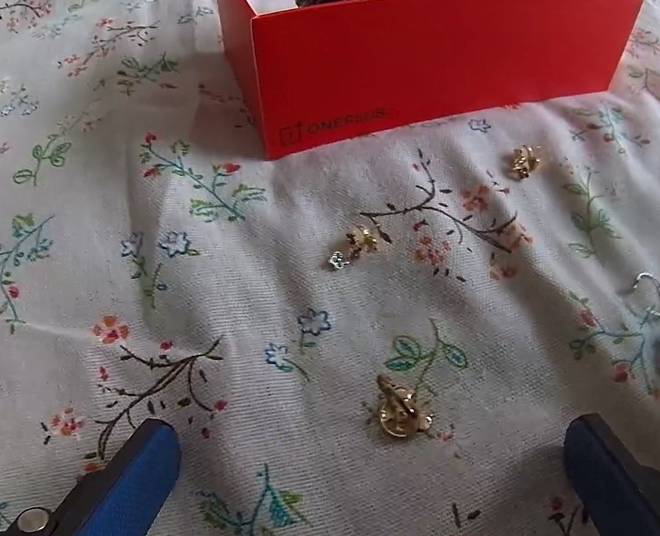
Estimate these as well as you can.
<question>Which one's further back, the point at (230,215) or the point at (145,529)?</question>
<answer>The point at (230,215).</answer>
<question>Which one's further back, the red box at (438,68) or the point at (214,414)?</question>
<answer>The red box at (438,68).</answer>
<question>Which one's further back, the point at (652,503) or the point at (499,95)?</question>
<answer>The point at (499,95).</answer>
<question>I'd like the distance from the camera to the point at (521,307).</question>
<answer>0.127 meters.</answer>
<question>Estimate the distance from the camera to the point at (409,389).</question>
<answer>0.115 meters.</answer>
